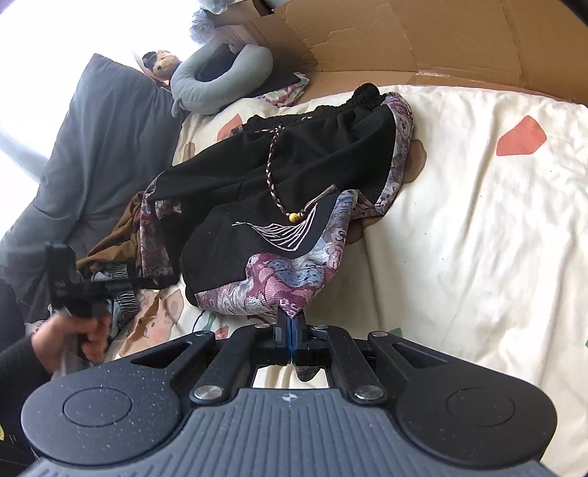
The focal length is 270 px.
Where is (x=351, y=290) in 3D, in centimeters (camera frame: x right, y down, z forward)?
(5.8, 4.0, 26.8)

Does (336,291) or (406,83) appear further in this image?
(406,83)

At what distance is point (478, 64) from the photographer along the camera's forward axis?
0.27m

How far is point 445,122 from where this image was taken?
0.935ft

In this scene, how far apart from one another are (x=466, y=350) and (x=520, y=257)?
0.09m

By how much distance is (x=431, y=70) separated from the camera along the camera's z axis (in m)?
0.36

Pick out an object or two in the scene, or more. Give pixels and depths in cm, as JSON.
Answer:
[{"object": "black shorts", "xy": [294, 165], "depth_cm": 36.7}, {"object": "cream bedspread", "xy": [459, 220], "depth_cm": 23.0}]

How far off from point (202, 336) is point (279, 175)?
1.025 ft

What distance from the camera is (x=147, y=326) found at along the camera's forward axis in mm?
466

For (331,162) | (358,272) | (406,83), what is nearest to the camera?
(358,272)

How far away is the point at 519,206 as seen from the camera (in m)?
0.19

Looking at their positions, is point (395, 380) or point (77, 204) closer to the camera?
point (395, 380)

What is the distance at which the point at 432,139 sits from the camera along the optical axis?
28.8cm

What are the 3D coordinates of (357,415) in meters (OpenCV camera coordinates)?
(0.014, 0.035, 0.049)

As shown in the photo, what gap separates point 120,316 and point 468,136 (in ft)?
2.25

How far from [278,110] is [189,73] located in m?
0.30

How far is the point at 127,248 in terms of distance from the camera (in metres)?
0.57

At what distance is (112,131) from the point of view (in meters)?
0.59
